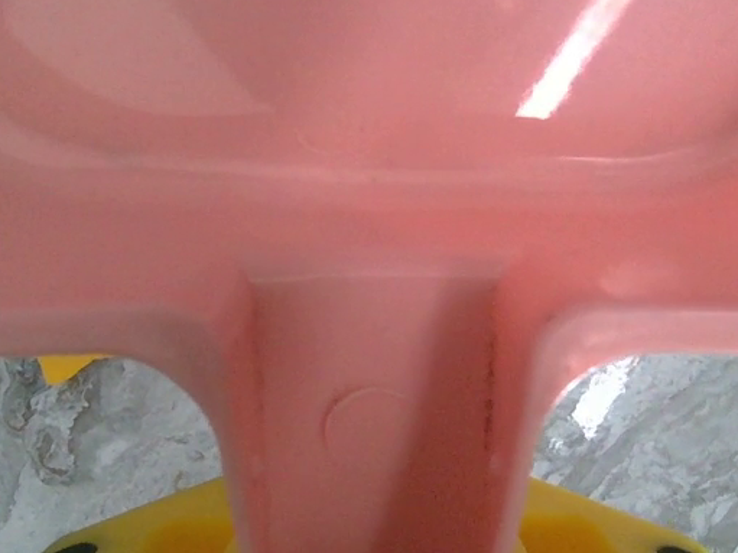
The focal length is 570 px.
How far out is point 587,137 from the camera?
0.267ft

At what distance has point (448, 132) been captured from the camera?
0.266 feet

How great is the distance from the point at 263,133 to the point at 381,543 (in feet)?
0.182

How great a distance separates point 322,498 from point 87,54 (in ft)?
0.217

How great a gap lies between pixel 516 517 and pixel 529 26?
6.2 cm

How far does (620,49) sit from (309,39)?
4.3cm

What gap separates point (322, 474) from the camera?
2.24 inches

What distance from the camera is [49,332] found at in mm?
48

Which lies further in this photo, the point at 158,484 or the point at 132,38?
the point at 158,484

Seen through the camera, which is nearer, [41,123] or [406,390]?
[406,390]

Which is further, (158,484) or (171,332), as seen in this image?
(158,484)

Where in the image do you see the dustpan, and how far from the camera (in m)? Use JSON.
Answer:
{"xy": [360, 146], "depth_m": 0.081}

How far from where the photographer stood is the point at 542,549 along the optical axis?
0.233 feet

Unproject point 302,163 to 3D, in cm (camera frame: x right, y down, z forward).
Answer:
(-0.9, -1.6, 8.1)

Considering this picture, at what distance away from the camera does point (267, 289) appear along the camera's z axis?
0.175 feet

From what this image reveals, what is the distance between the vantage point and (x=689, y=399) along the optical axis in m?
0.218

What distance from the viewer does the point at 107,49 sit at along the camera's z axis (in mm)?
77

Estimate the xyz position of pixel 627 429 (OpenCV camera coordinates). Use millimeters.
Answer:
(102, 60, 222)
